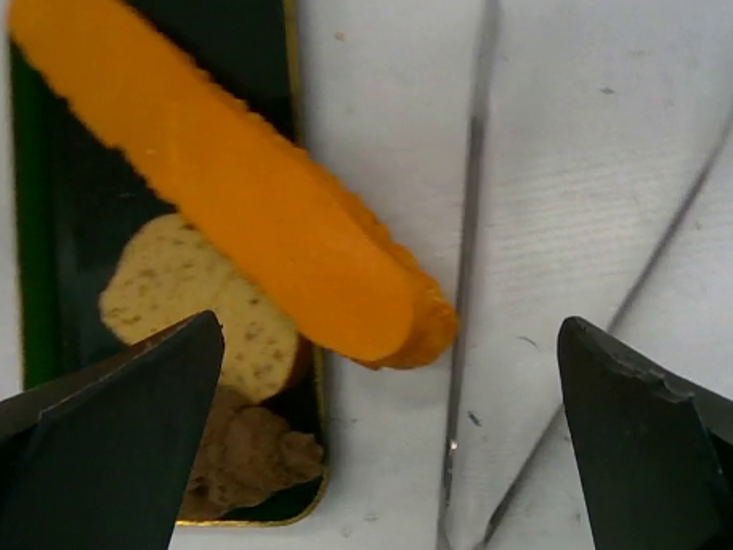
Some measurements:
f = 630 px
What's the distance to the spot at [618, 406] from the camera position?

10.4 centimeters

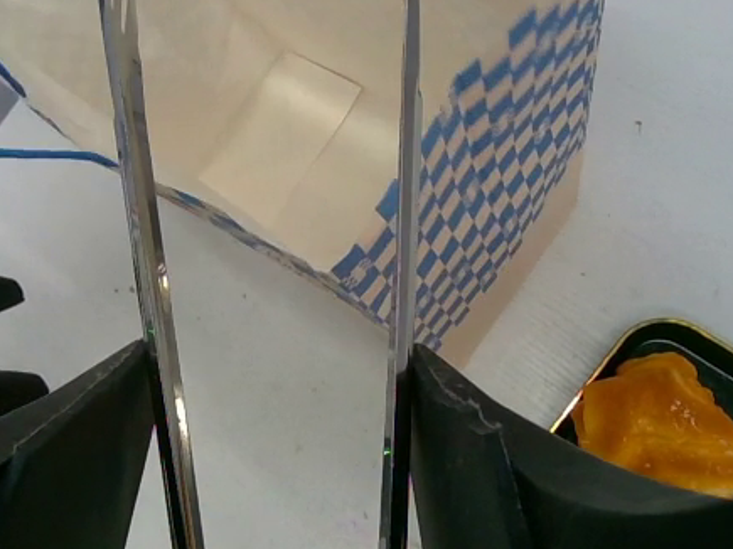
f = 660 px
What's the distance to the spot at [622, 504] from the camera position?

6.4 centimeters

